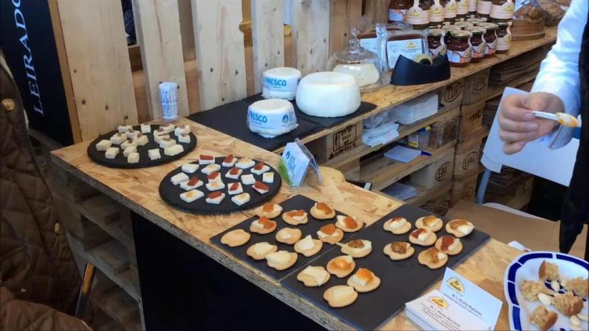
the round slate plate at pixel (226,203) distance from the spot at (513,114) (centimeters): 66
the spot at (93,56) camera distance (centimeters): 218
depth reading for the black slate tray at pixel (271,238) (centimeters): 183
greater camera distance (the blue and white cheese wrapper at pixel (272,118), the round slate plate at pixel (226,203)): blue and white cheese wrapper
